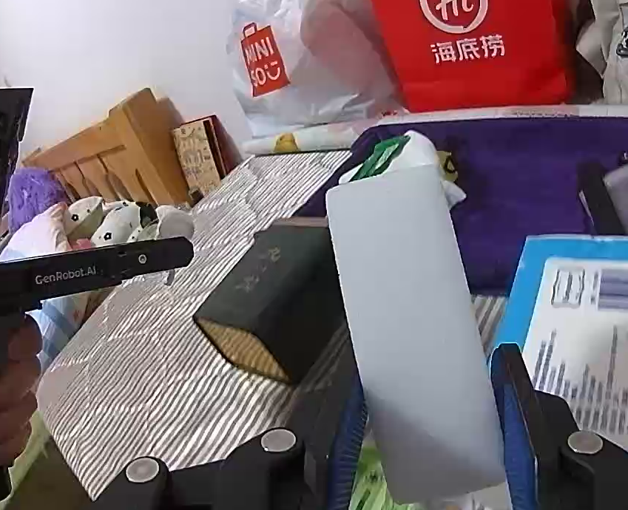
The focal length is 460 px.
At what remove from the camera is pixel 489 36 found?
18.11 inches

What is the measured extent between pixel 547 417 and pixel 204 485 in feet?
0.213

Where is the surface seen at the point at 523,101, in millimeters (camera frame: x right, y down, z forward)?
(246, -188, 487)

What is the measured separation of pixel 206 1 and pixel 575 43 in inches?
27.74

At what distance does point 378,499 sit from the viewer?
209 millimetres

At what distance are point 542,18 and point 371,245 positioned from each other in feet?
1.496

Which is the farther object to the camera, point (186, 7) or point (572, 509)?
point (186, 7)

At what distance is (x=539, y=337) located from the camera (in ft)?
0.654

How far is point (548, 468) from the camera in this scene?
0.204 feet

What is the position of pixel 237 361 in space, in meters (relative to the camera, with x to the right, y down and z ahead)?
(-0.063, 0.083, 0.356)

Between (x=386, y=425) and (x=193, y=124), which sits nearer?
(x=386, y=425)

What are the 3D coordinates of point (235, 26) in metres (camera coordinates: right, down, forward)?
(-0.132, -0.330, 0.610)

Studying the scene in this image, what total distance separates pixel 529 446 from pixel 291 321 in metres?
0.255

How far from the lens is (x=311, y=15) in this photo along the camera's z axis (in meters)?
0.535

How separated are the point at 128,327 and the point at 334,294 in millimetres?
285

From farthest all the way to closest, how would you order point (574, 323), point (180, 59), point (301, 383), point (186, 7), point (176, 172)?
1. point (176, 172)
2. point (180, 59)
3. point (186, 7)
4. point (301, 383)
5. point (574, 323)

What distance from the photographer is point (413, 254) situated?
0.108 meters

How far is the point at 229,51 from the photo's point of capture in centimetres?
67.5

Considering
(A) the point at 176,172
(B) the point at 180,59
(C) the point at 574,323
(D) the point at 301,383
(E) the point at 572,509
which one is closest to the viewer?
(E) the point at 572,509

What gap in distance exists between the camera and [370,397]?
0.107 meters

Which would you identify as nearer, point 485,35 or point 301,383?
point 301,383

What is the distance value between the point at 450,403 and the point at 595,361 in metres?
0.122

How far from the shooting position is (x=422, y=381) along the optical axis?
4.00 inches
